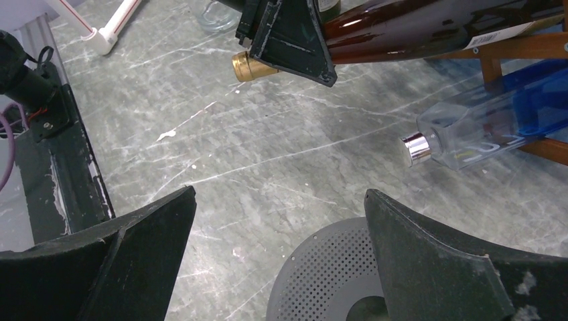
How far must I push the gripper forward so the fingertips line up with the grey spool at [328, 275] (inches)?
Measured along the approach axis, the fingertips are short of the grey spool at [328, 275] by 0.5 inches.

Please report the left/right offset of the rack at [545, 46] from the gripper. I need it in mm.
In the left-right direction, the rack at [545, 46] is displaced from the claw by 227 millimetres to the right.

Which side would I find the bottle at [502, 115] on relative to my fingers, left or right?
In the photo, the bottle at [502, 115] is found to the right of the gripper.

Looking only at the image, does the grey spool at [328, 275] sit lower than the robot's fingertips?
Yes.

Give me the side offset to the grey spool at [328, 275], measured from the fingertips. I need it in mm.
I need to move sideways to line up with the grey spool at [328, 275], and the move is 43 millimetres to the right.

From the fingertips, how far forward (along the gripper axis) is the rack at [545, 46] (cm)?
The along-axis distance from the fingertips to the rack at [545, 46] works out to 15.5 centimetres.

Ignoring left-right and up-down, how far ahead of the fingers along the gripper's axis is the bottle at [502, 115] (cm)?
Only counting the approach direction, the bottle at [502, 115] is forward of the fingertip plane by 13.2 centimetres.

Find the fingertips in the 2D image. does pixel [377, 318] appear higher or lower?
In the 2D image, pixel [377, 318] appears lower than the fingertips.

